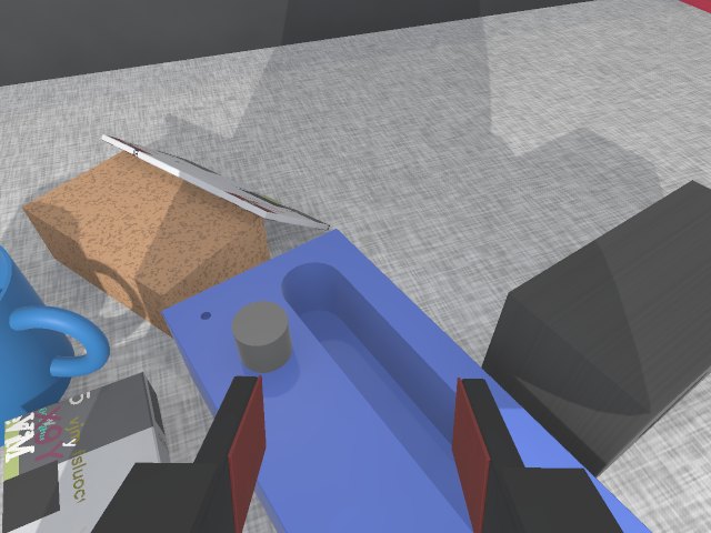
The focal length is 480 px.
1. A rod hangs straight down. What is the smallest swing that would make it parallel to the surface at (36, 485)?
90 degrees.
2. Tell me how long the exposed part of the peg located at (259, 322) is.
19 mm.
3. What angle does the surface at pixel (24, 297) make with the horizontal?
90 degrees.
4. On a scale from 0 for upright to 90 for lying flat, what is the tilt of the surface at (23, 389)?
1 degree.
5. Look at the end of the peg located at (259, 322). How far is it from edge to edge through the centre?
21 mm.
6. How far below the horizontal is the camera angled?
46 degrees.
